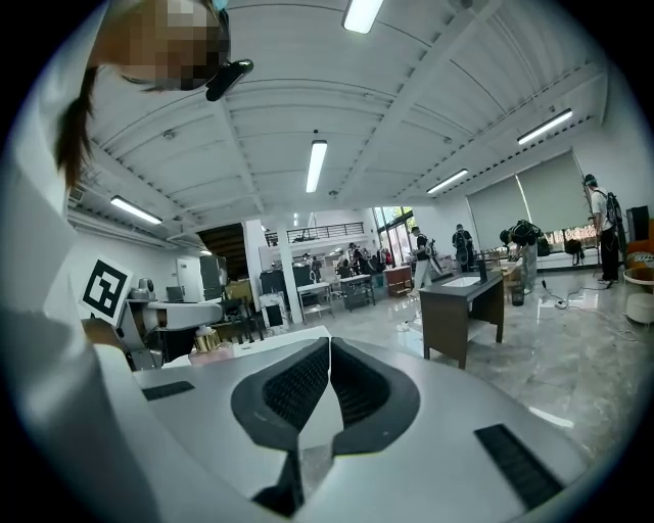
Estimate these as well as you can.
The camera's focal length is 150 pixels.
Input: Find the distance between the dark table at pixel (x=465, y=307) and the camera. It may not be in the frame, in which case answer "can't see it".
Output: Approximately 0.84m
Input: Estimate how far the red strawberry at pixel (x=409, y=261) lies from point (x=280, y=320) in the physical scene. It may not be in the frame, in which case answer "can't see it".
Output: can't see it
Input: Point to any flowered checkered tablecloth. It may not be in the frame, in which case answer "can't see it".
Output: can't see it
